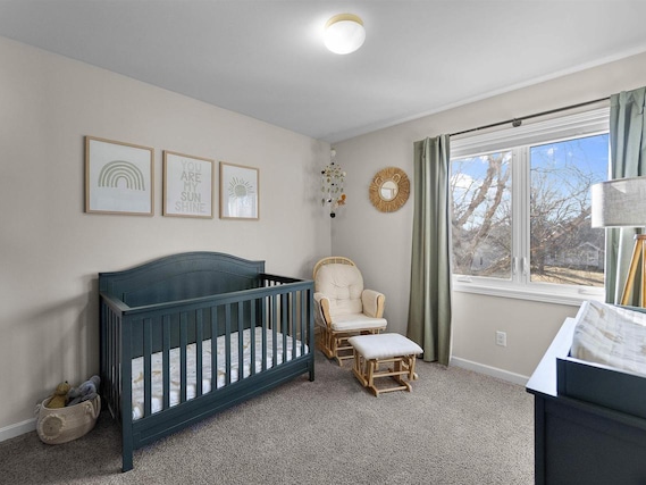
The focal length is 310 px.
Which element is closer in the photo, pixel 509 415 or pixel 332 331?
pixel 509 415

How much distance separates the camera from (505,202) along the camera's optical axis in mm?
2794

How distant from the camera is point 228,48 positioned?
1.97 metres

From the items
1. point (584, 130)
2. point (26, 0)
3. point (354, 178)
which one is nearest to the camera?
point (26, 0)

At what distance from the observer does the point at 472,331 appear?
288cm

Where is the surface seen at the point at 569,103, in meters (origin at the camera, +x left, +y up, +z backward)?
(-1.81, 1.02, -2.37)

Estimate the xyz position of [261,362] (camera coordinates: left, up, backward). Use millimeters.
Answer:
(454, -885, -2275)

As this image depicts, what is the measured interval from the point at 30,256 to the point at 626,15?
12.3 ft

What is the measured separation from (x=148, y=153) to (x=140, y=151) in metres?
0.06

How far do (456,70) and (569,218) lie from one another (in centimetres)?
143

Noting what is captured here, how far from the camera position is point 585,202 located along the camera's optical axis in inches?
96.1

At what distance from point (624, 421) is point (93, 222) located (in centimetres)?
276

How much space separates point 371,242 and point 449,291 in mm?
1014

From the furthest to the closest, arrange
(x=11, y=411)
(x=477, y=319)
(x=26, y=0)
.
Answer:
(x=477, y=319) > (x=11, y=411) > (x=26, y=0)

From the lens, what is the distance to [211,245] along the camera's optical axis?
2.81 m

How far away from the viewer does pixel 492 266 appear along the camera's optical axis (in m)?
2.87

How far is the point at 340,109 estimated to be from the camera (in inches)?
117

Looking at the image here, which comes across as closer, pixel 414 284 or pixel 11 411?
pixel 11 411

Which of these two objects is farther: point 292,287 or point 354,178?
point 354,178

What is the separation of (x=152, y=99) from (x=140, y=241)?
1.13m

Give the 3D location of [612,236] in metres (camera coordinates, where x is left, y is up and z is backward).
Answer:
(-1.94, 0.04, -2.17)

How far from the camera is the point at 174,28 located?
1.78m

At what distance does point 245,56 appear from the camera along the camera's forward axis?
206 cm
